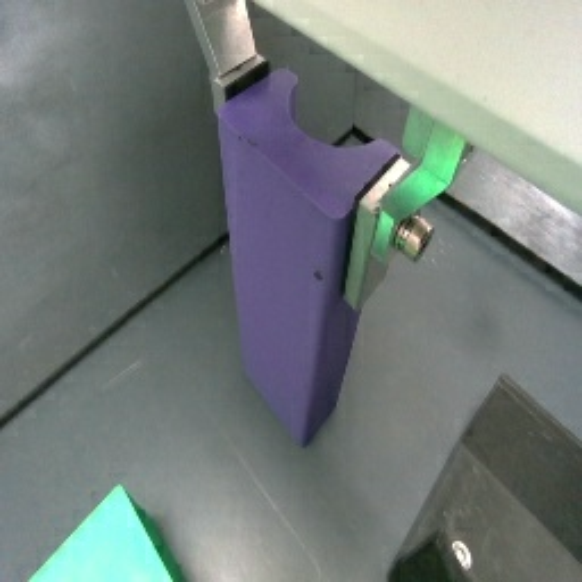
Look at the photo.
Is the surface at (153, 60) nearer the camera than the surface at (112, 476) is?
No

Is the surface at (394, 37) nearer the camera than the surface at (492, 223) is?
Yes

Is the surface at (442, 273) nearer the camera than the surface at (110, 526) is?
No

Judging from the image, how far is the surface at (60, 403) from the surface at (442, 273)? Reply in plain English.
The surface at (60, 403) and the surface at (442, 273) are 11.4in apart.

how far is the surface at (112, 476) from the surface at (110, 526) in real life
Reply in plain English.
As the crow flies, the surface at (110, 526) to the surface at (112, 476) is 2.5in.

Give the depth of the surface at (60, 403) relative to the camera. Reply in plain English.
The surface at (60, 403) appears at a camera distance of 9.2in.

